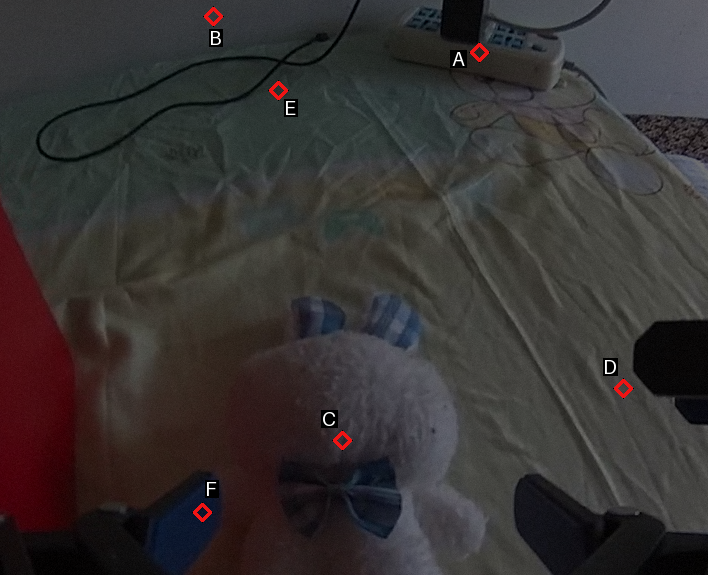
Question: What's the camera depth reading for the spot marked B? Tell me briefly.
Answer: Somewhere near 50.5 centimeters.

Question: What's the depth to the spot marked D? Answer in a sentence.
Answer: The spot marked D sits about 25.2 centimeters away.

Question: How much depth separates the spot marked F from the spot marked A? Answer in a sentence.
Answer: The spot marked A sits 35.3 centimeters further back.

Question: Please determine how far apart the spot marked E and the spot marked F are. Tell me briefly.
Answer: About 40.6 centimeters apart.

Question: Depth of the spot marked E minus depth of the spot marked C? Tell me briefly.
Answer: By about 29.2 centimeters.

